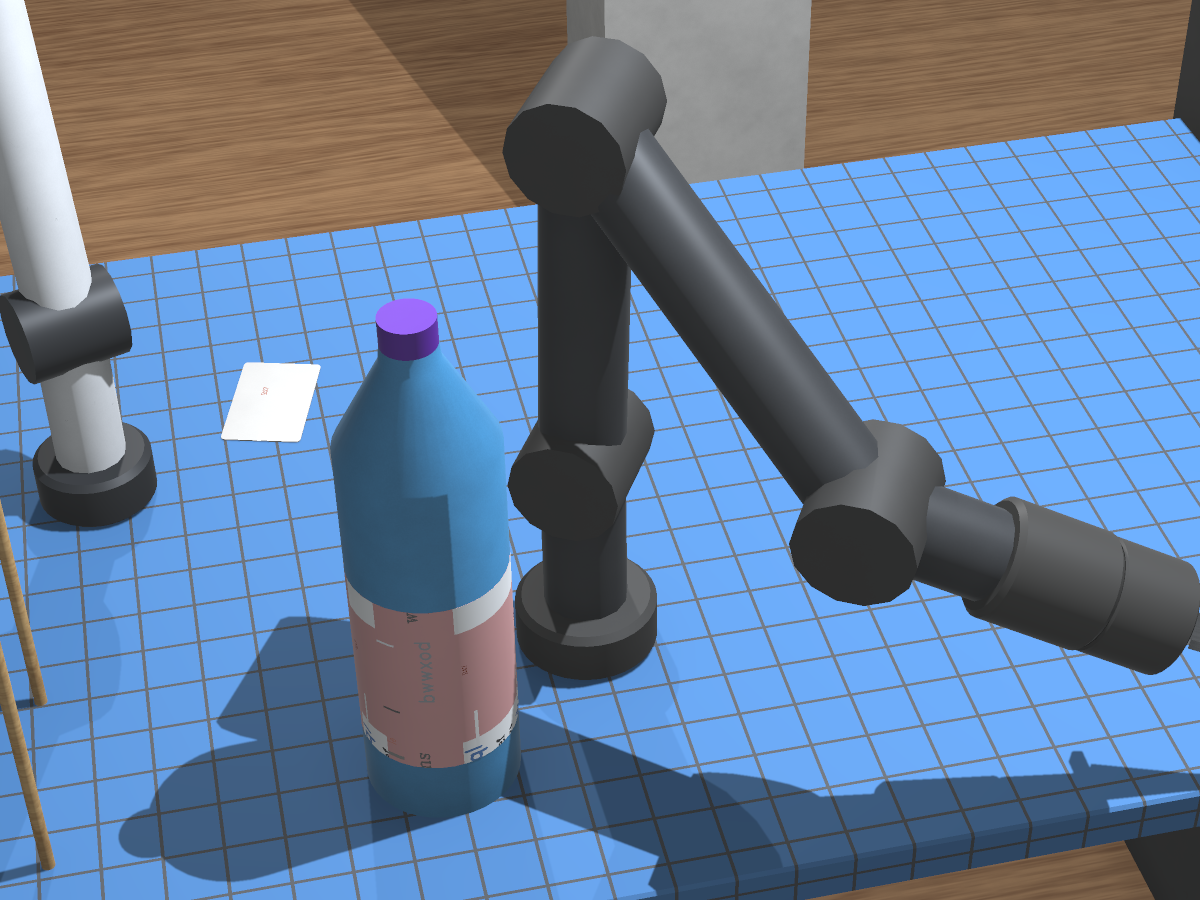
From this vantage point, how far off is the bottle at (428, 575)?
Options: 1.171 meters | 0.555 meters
1.171 meters
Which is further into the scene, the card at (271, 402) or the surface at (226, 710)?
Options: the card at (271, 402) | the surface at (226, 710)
the card at (271, 402)
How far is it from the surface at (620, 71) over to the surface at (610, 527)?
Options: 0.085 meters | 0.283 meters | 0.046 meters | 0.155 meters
0.283 meters
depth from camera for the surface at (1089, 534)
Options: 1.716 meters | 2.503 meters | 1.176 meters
1.176 meters
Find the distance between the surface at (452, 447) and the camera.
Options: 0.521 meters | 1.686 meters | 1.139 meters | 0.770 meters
1.139 meters
